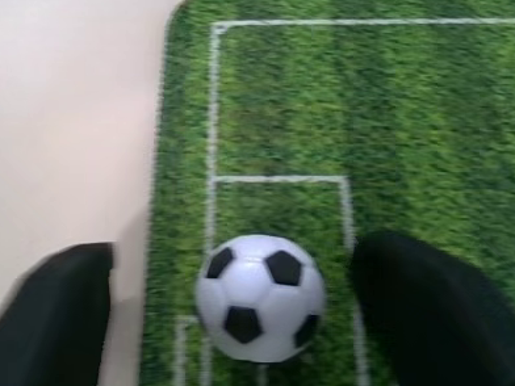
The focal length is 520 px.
Q1. Could a parallel gripper set to 0.04 metres close around the ball @ column 260, row 297?
A1. yes

